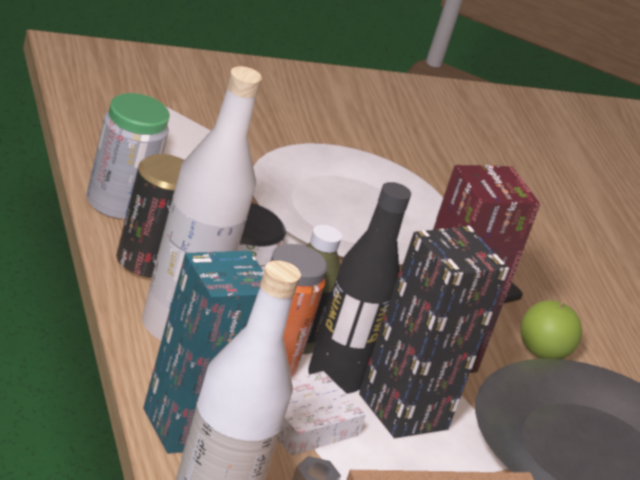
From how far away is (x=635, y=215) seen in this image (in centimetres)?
260.1

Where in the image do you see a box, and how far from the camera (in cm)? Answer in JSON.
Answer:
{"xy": [198, 335], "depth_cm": 190.0}

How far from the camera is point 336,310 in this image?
81.94 inches

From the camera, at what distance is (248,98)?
1995mm

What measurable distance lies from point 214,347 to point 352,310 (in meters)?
0.206

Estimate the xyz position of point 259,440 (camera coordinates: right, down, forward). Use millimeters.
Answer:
(-52, 171, 1778)

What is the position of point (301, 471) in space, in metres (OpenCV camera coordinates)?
(-0.018, 0.219, 1.968)

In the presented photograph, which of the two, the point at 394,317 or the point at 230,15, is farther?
the point at 230,15

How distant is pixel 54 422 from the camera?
10.916 feet

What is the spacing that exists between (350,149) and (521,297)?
0.999 feet

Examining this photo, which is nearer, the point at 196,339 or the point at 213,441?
the point at 213,441

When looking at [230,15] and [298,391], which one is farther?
[230,15]

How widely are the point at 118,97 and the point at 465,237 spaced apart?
17.56 inches

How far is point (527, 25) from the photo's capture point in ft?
11.841

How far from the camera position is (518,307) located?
92.52 inches

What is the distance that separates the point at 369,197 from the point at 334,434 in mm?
484

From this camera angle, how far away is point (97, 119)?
2455 mm

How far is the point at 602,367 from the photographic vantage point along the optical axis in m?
2.252
